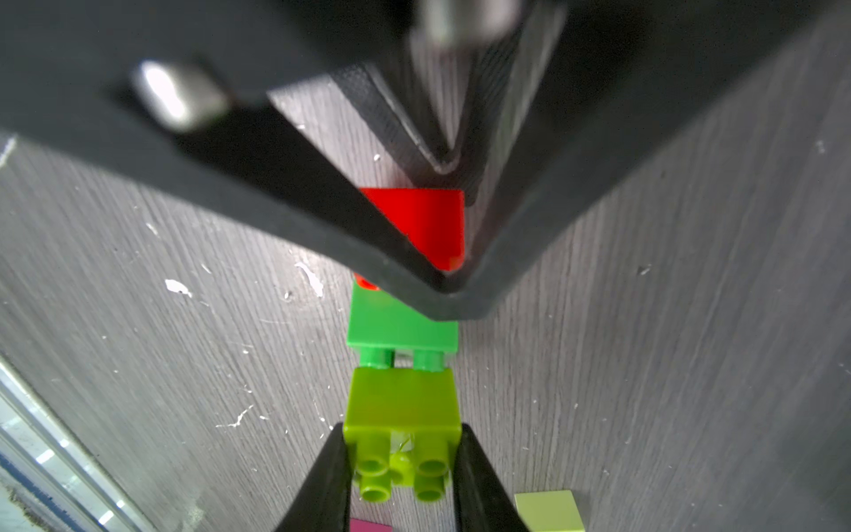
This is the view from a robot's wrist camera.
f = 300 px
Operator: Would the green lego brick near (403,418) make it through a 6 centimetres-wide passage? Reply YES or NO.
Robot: YES.
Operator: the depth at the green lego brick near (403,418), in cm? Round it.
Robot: 8 centimetres.
